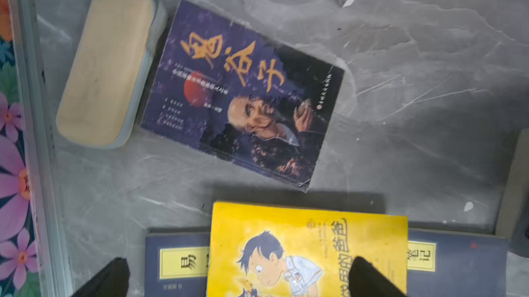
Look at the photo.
1. From the camera's view, which side of the dark book at (455, 261) should I push, left or right, to slide it away from the purple book at (243, 98)?
a) right
b) left
b)
2. If the arm must grab whichever item is horizontally nearer the left edge of the image, which does it take, the dark book at (455, 261) or the yellow book at (283, 253)?
a) the dark book
b) the yellow book
b)
3. After turning the picture upside down, would the dark book at (455, 261) end up nearer the top edge than the purple book at (243, 98)?
a) yes
b) no
a)
